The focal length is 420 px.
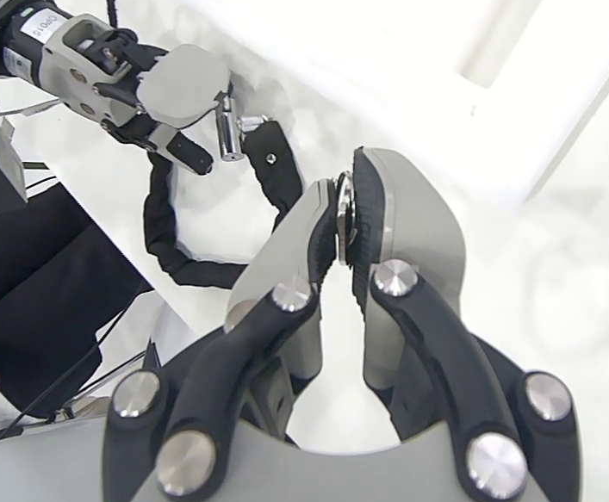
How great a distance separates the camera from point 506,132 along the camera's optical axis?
0.194 meters

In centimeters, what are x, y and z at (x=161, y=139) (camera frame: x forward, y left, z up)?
(33.0, 11.5, 8.8)

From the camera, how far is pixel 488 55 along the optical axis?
19.9cm

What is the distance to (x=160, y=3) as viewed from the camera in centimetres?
37.6

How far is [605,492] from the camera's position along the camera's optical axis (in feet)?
0.786

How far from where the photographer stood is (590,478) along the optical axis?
243 mm

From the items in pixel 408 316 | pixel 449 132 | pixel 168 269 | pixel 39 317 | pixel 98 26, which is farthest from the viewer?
pixel 39 317

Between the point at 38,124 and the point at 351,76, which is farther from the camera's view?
the point at 38,124

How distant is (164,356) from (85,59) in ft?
2.229

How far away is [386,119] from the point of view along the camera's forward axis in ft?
0.742

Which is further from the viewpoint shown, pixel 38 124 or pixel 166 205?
pixel 38 124

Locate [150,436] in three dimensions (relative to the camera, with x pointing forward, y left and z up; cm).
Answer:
(7.4, 2.4, -2.9)

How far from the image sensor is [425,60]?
0.704 ft

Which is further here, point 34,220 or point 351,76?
point 34,220

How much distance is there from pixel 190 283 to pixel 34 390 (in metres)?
0.608

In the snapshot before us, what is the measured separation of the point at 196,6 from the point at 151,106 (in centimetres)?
9.8

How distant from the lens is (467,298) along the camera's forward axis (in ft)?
0.873

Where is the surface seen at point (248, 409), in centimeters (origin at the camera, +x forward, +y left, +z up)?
(7.8, 1.0, -2.7)

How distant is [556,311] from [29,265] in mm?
879

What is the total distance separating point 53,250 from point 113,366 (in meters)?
0.385

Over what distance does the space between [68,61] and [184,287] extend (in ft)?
0.752

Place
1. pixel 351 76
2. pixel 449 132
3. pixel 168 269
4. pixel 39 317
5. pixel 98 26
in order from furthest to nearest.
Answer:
1. pixel 39 317
2. pixel 168 269
3. pixel 98 26
4. pixel 351 76
5. pixel 449 132

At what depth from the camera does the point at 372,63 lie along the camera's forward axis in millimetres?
231
